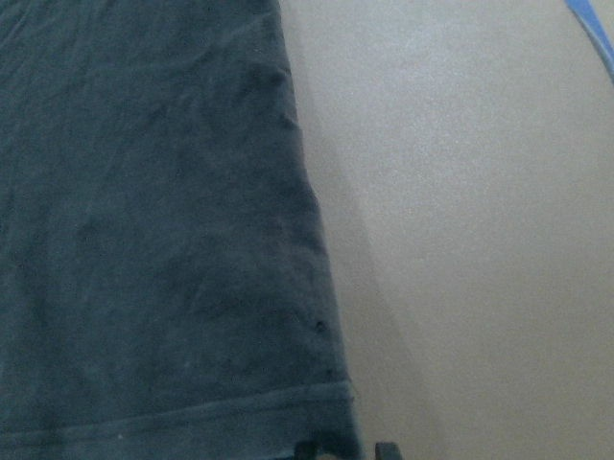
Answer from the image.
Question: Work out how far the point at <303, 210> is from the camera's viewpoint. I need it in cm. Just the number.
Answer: 18.7

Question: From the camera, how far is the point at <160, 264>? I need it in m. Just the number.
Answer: 0.196

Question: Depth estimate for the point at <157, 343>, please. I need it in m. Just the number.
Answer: 0.183

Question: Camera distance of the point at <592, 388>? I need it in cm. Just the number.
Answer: 15.0

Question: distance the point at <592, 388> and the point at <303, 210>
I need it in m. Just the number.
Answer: 0.122

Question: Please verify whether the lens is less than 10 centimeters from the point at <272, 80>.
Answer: No

